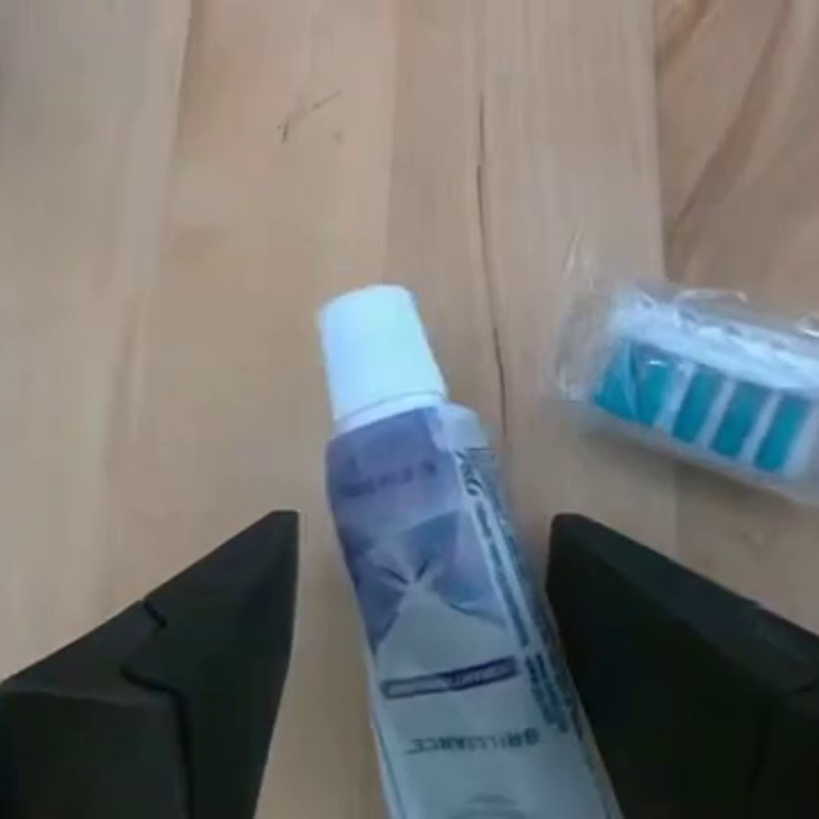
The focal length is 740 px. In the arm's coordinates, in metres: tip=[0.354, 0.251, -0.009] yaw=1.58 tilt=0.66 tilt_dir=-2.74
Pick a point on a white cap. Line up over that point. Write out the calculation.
White cap: at (381, 356)
Going straight down, the gripper lands at: (442, 539)
Gap right in the picture ≈ -0.005 m
Gap up in the picture ≈ 0.023 m
Picture right, in the arm's axes = (cos(yaw), sin(yaw)) = (cos(1.58), sin(1.58)) = (-0.009, 1.000)
Picture up, in the arm's axes = (-sin(yaw), cos(yaw)) = (-1.000, -0.009)
Move = gap right × picture right + gap up × picture up = -0.005 × (-0.009, 1.000) + 0.023 × (-1.000, -0.009) = (-0.023, -0.005) m
New position = tip + move = (0.354, 0.251) + (-0.023, -0.005) = (0.331, 0.246) m
Length of the move = √((-0.023)² + (-0.005)²) = 0.024 m
Lined up already (within 0.02 m)? 0.024 ≥ 0.02, so no
